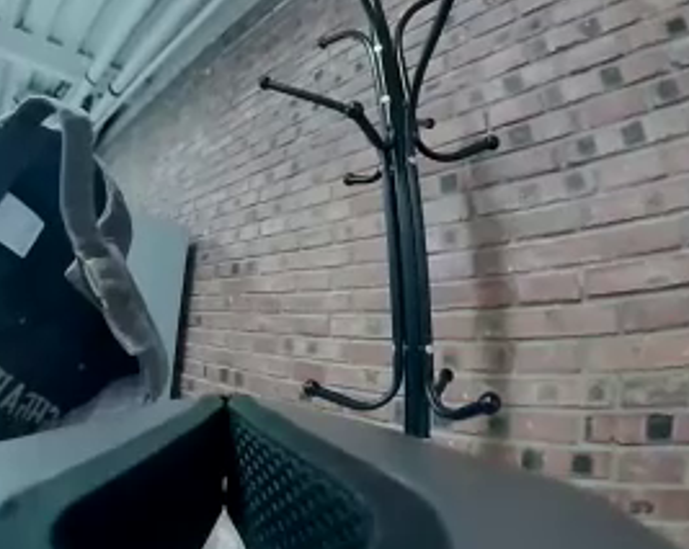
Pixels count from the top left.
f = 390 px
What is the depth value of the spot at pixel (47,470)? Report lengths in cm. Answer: Close to 6.2 centimetres.
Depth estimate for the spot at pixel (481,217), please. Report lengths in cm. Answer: Around 79.2 centimetres.
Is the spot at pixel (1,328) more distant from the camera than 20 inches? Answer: Nope
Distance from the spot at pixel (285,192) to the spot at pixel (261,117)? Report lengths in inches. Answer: I'd say 13.8 inches.
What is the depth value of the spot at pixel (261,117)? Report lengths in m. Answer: It's 1.285 metres away.
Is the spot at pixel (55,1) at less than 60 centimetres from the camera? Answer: Nope
